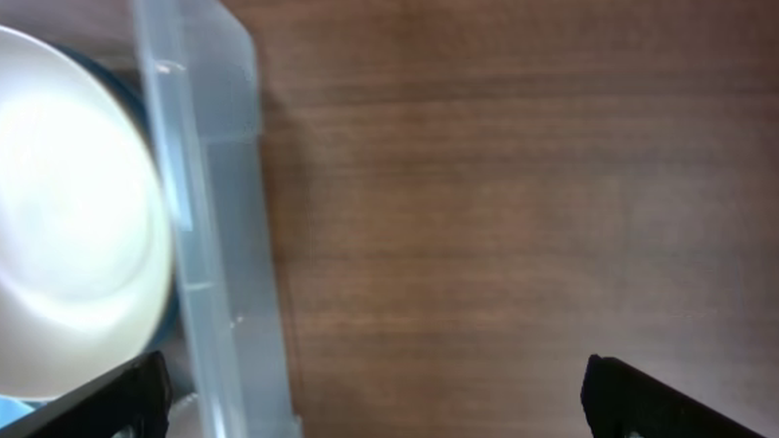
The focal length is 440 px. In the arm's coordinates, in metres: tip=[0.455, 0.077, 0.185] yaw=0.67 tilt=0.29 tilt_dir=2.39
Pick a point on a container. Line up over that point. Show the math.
Container: pixel (144, 20)
Going straight down, the gripper lands at: (401, 226)
Gap right in the image ≈ -0.086 m
Gap up in the image ≈ 0.091 m
Image right, in the arm's axes = (cos(yaw), sin(yaw)) = (cos(0.67), sin(0.67)) = (0.784, 0.621)
Image up, in the arm's axes = (-sin(yaw), cos(yaw)) = (-0.621, 0.784)
Move = gap right · image right + gap up · image up = -0.086 · (0.784, 0.621) + 0.091 · (-0.621, 0.784) = (-0.124, 0.018) m
Target = tip + move = (0.455, 0.077) + (-0.124, 0.018) = (0.331, 0.095) m
Distance to move = √((-0.124)² + 0.018²) = 0.125 m
Lined up before moving (within 0.02 m)? 0.125 ≥ 0.02, so no
